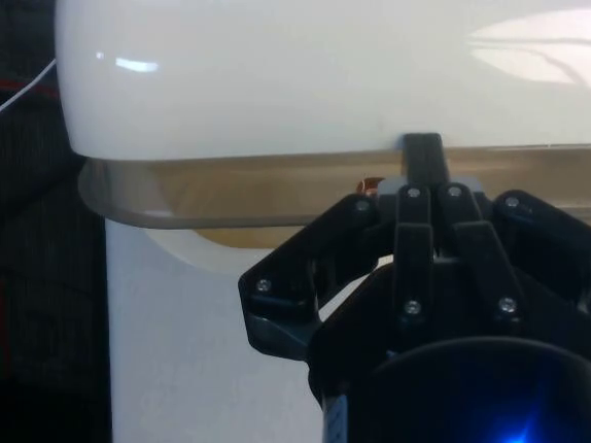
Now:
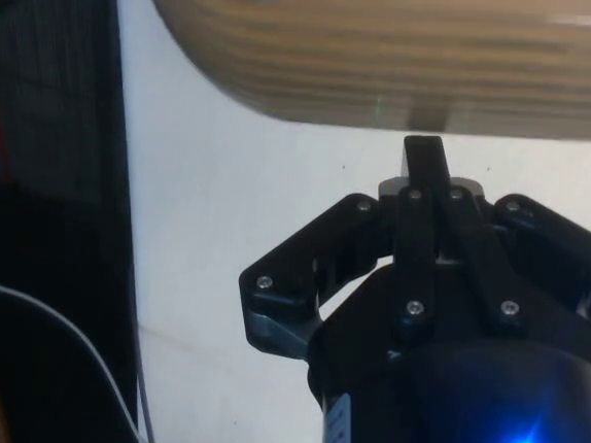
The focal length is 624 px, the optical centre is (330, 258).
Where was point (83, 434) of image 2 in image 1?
out of view
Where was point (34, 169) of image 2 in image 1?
[32, 362]
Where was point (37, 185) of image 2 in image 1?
[34, 377]
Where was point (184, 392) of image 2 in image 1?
out of view
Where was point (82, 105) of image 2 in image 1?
[81, 299]
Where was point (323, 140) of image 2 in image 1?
hidden
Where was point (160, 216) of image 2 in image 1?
[135, 382]
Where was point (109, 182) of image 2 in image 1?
[103, 369]
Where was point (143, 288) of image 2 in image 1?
out of view
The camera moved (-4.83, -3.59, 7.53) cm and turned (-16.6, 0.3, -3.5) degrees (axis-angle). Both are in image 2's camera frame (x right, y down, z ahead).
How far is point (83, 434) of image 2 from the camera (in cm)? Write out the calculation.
Same point in image 1: out of view, so can't triangulate
Estimated depth ≈ 113.9 cm
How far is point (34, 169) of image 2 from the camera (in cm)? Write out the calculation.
Same point in image 1: (32, 362)
Lens distortion: small
With the camera's turn undone = (32, 362) rotated by (16.6, -0.3, 3.5) degrees = (28, 161)
Shift in y = 161 - 169 = -8 px, too small to triangulate
Estimated depth ≈ 146.7 cm
